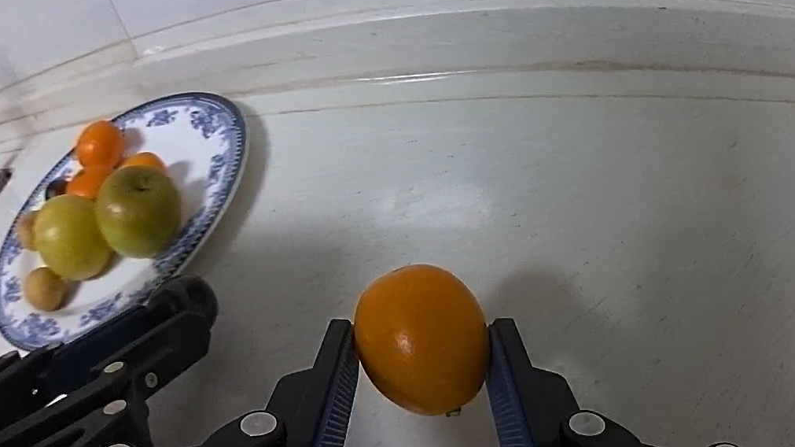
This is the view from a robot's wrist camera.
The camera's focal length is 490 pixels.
Measured in 3D, the distance from the orange at pixel (420,330) to the plate at pixel (197,134) is 25.8 cm.
Of the pair the plate and the orange at pixel (420,330), the one farther out is the plate.
The real-world width of the orange at pixel (420,330) is close to 3.1 cm.
